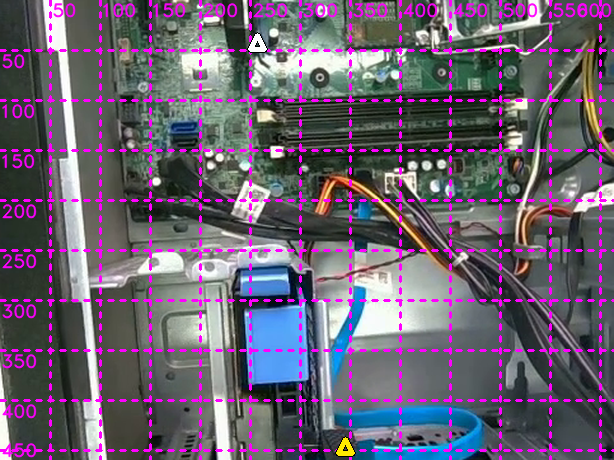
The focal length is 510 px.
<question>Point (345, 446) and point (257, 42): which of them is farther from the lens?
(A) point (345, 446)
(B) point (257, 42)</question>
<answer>B</answer>
